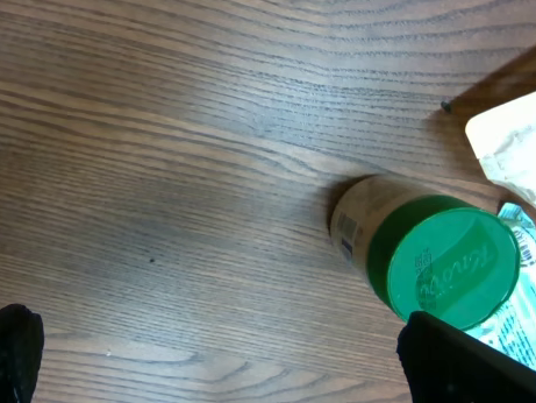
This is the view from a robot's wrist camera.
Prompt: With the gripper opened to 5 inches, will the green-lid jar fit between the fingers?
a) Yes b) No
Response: a) Yes

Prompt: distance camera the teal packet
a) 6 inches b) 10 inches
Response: b) 10 inches

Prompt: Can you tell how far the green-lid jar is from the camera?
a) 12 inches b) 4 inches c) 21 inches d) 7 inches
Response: d) 7 inches

